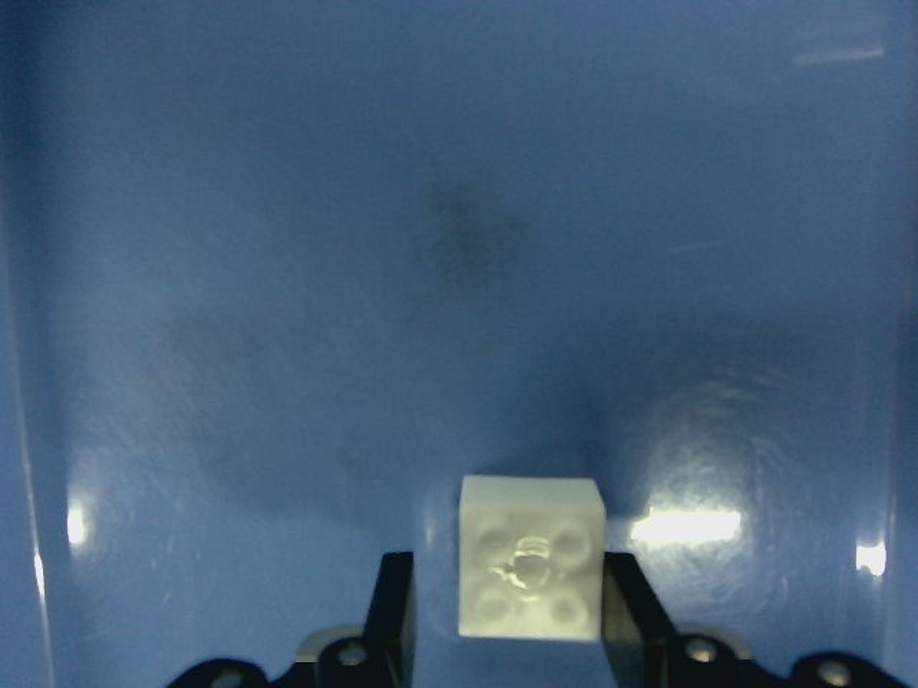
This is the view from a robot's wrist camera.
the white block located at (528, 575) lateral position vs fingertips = Right by 0.002 m
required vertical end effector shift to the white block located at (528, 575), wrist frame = Up by 0.009 m
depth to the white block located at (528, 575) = 0.145 m
